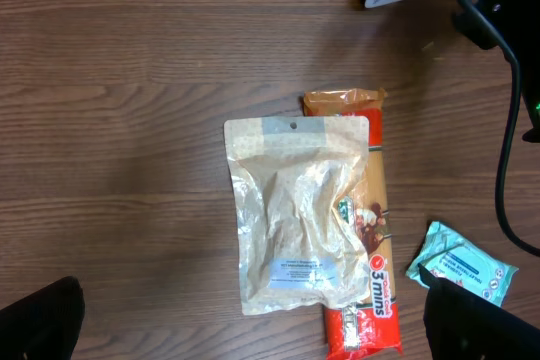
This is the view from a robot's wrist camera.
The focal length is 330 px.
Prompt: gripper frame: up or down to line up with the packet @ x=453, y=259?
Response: down

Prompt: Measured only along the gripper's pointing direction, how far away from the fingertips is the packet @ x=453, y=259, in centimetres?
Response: 24.4 cm

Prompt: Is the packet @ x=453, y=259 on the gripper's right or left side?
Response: right

